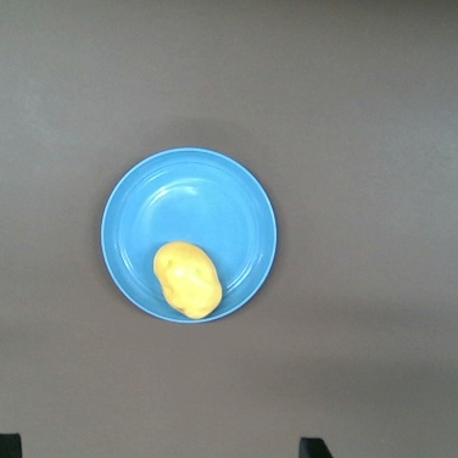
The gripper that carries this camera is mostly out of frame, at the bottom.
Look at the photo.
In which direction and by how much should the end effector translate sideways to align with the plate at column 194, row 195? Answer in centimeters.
right 1.3 cm
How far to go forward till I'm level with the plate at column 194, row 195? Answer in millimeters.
398 mm
